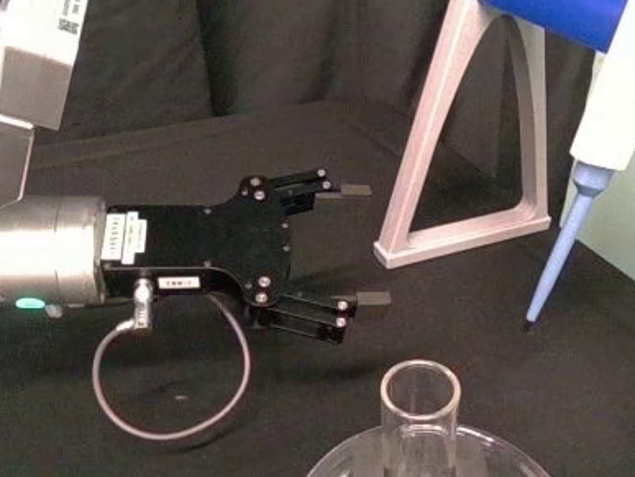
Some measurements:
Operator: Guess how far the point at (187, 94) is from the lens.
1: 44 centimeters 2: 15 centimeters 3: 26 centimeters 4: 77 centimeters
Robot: 4: 77 centimeters
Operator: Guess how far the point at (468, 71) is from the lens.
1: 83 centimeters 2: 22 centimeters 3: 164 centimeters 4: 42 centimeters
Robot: 1: 83 centimeters
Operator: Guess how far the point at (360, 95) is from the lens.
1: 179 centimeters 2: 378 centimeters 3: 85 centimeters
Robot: 3: 85 centimeters
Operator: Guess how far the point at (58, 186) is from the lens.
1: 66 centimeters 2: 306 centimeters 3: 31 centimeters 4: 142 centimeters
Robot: 1: 66 centimeters
